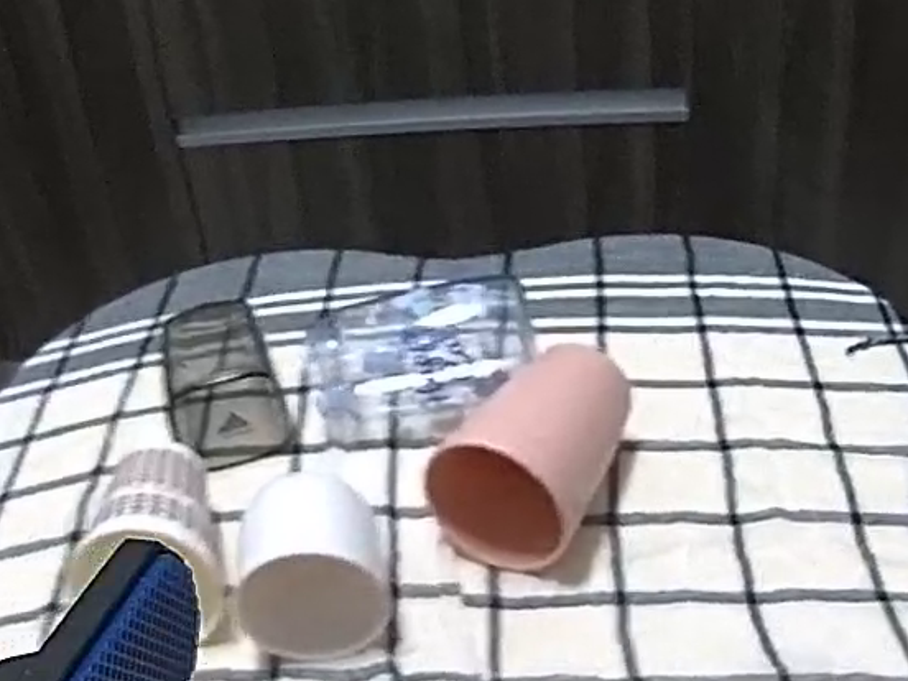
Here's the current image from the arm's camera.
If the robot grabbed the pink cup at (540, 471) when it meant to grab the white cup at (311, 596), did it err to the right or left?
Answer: right
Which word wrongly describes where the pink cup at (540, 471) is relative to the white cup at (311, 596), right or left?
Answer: left
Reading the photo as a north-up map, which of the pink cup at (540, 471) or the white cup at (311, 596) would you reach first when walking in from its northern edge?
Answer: the pink cup
